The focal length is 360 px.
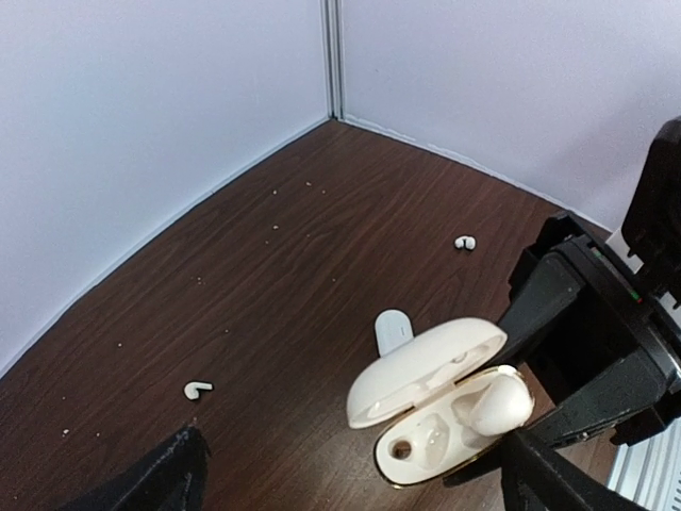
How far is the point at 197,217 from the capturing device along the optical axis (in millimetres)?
550

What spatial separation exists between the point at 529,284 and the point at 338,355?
295 mm

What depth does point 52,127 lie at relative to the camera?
0.332 metres

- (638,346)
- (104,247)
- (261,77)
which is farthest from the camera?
(261,77)

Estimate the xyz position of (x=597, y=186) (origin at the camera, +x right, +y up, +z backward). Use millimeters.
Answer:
(435, 139, -516)

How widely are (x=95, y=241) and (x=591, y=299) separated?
59.1cm

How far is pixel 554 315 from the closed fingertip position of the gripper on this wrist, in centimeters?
8.0

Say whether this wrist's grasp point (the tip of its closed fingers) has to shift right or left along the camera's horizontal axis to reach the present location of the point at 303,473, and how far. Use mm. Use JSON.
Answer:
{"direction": "left", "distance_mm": 45}

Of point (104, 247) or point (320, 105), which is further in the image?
point (320, 105)

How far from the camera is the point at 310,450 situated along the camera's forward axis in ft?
1.044

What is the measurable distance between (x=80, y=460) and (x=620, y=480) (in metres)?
0.605

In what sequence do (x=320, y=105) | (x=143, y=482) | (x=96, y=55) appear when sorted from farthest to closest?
(x=320, y=105) → (x=96, y=55) → (x=143, y=482)

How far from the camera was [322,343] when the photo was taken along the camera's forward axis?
39.8 cm

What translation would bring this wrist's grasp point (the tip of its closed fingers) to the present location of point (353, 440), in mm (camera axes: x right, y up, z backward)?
(3, -118, -232)

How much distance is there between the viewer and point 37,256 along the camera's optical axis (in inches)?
14.90

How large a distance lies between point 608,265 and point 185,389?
389mm

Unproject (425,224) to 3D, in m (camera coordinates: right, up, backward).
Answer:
(0.112, 0.062, -0.521)

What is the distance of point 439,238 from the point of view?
0.500 m

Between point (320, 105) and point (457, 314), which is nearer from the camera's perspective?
point (457, 314)

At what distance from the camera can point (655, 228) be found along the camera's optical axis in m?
0.076

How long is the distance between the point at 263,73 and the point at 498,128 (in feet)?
1.458

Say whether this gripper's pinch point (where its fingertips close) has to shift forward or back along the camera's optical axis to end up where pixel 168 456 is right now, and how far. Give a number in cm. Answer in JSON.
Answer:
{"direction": "back", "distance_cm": 2.0}

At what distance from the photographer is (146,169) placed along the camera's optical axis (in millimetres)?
486

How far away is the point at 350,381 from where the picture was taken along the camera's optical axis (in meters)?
0.366

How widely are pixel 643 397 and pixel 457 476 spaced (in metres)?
0.069

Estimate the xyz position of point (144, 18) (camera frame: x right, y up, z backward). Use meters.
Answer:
(-0.287, 0.346, -0.362)

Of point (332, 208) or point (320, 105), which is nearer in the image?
point (332, 208)
